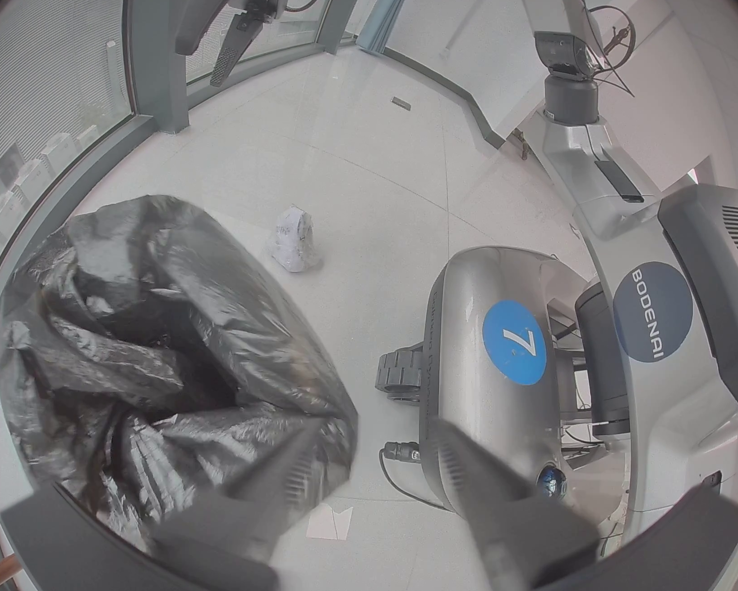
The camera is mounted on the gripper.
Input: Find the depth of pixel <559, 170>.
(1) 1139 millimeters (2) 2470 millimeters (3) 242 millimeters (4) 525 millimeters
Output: (3)
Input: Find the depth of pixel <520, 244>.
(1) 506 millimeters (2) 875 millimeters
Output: (2)
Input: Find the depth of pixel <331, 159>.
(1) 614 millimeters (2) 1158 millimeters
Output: (1)
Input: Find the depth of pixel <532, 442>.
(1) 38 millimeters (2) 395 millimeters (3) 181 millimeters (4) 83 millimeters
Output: (3)
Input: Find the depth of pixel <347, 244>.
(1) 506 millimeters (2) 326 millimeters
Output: (1)
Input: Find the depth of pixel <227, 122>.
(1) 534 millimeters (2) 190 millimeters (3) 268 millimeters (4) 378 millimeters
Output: (1)
